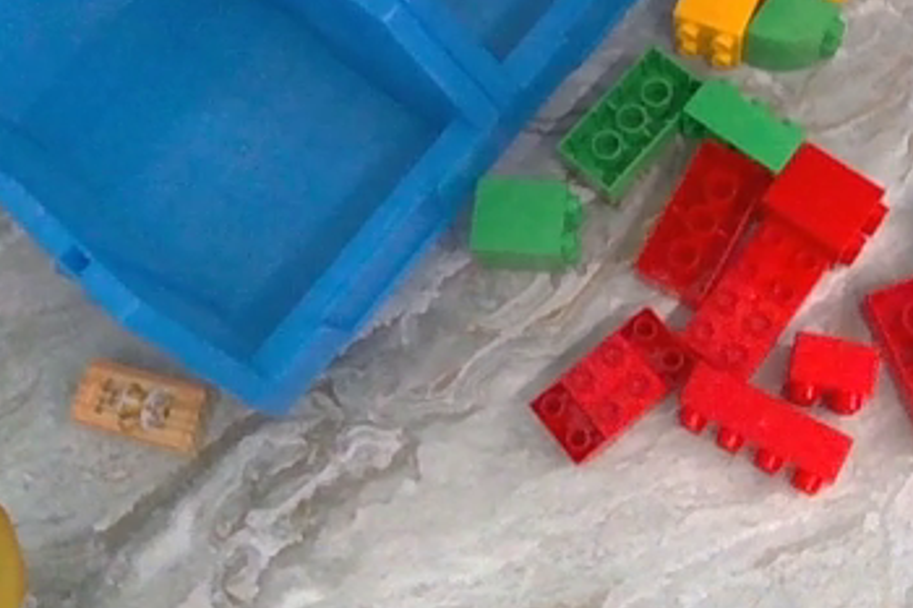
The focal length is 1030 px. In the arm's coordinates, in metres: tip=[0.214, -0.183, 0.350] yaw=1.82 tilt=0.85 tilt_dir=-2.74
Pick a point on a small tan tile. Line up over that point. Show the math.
Small tan tile: at (142, 400)
Spot straight below the gripper: (673, 586)
Error right in the image ≈ -0.224 m
Error up in the image ≈ 0.076 m
Image right, in the arm's axes = (cos(yaw), sin(yaw)) = (cos(1.82), sin(1.82)) = (-0.247, 0.969)
Image up, in the arm's axes = (-sin(yaw), cos(yaw)) = (-0.969, -0.247)
Move = error right · image right + error up · image up = -0.224 · (-0.247, 0.969) + 0.076 · (-0.969, -0.247) = (-0.018, -0.236) m
Target = tip + move = (0.214, -0.183) + (-0.018, -0.236) = (0.196, -0.419) m
Length of the move = √((-0.018)² + (-0.236)²) = 0.237 m
Lined up before the move (within 0.02 m)? 0.237 ≥ 0.02, so no
